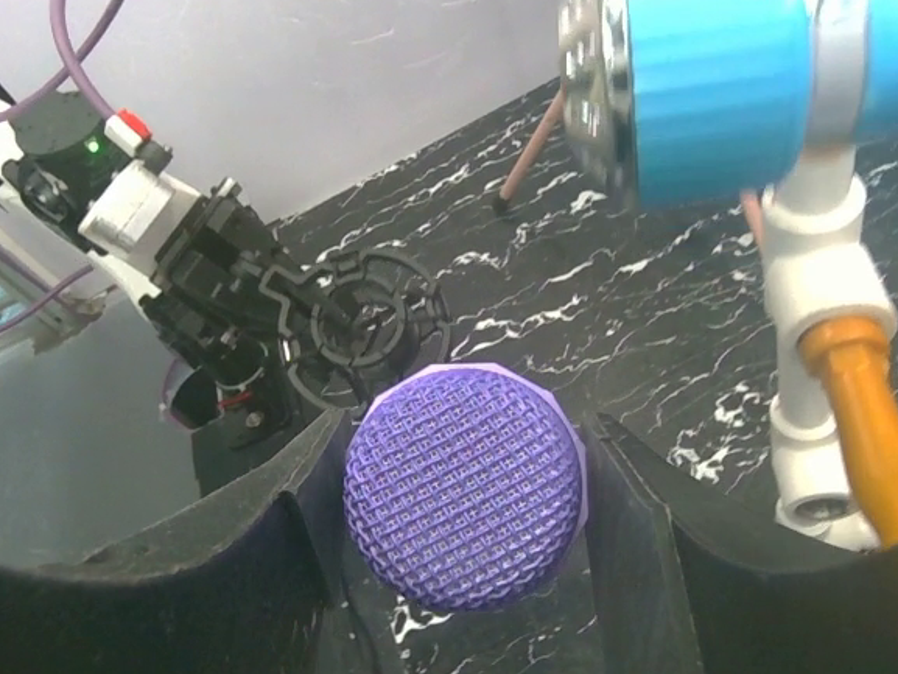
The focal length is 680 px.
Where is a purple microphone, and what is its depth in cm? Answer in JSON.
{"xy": [467, 505], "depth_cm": 11.8}
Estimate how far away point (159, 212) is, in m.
0.375
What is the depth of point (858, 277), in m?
0.228
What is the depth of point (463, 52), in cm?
93.1
